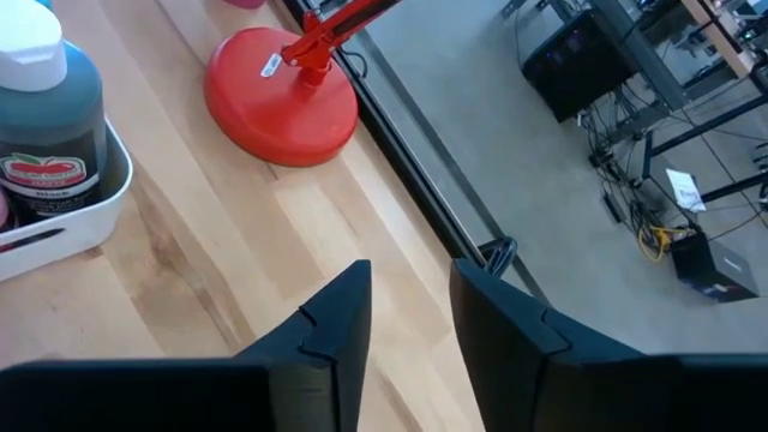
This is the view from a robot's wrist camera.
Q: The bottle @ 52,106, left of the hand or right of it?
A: Left, I think.
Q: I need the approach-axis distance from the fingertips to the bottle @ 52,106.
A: Roughly 6.3cm ahead of the tips.
